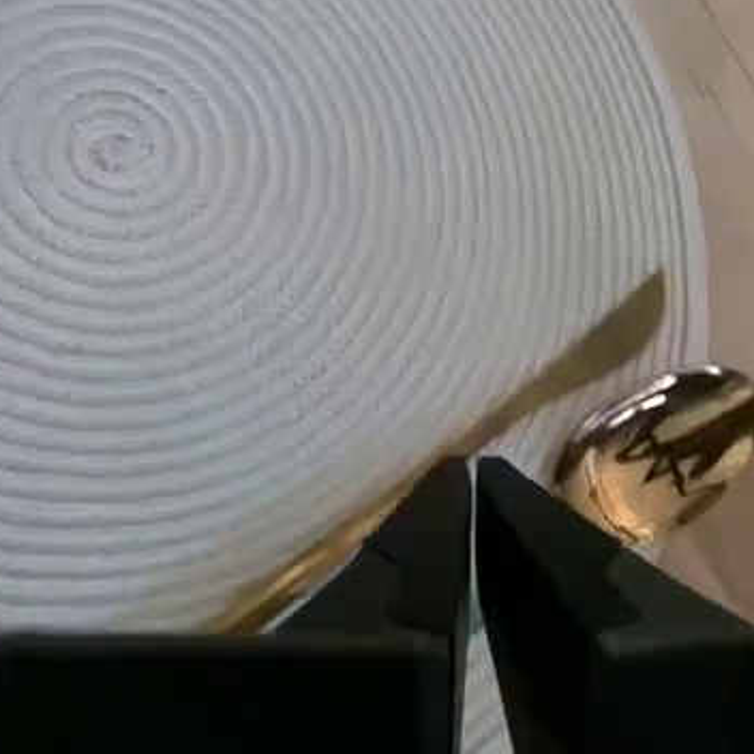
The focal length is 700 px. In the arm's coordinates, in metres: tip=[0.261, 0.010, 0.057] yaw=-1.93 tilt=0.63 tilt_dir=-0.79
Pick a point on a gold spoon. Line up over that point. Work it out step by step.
Gold spoon: pixel (671, 435)
Going straight down, the gripper lands at: (369, 500)
Error right in the image ≈ 0.084 m
Error up in the image ≈ 0.019 m
Image right, in the arm's axes = (cos(yaw), sin(yaw)) = (cos(-1.93), sin(-1.93)) = (-0.352, -0.936)
Image up, in the arm's axes = (-sin(yaw), cos(yaw)) = (0.936, -0.352)
Move = error right × image right + error up × image up = 0.084 × (-0.352, -0.936) + 0.019 × (0.936, -0.352) = (-0.012, -0.085) m
Target = tip + move = (0.261, 0.010) + (-0.012, -0.085) = (0.249, -0.075) m
Distance to move = √((-0.012)² + (-0.085)²) = 0.086 m
Already lined up (within 0.02 m)? 0.086 ≥ 0.02, so no
